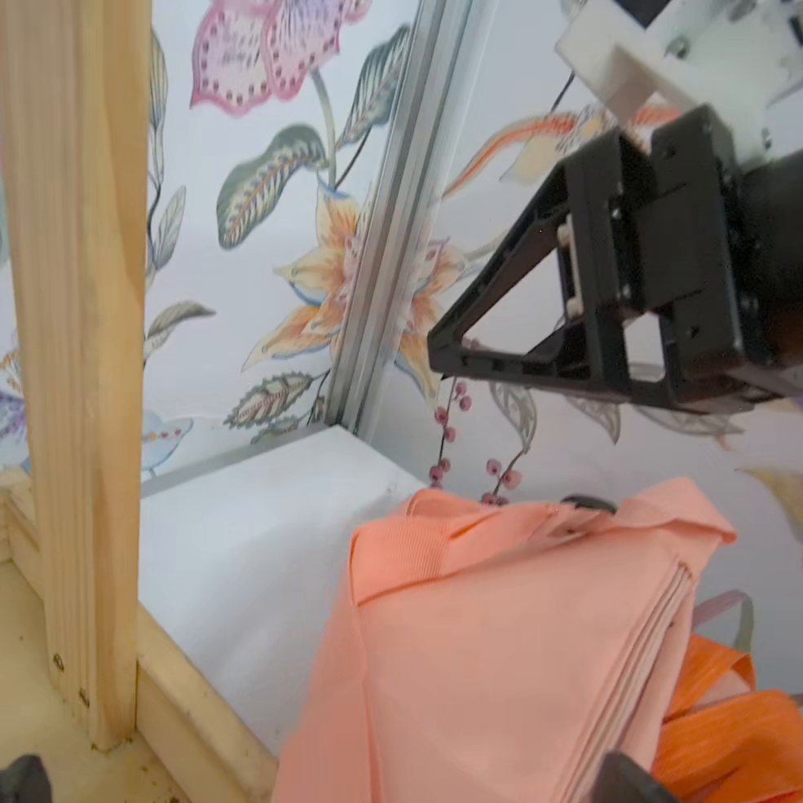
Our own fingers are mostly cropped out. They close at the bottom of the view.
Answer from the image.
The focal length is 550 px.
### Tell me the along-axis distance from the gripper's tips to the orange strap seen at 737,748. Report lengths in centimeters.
About 9.7 centimeters.

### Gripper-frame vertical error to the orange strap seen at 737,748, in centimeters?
Down by 11.4 centimeters.

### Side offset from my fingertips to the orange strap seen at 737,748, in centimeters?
Right by 17.6 centimeters.

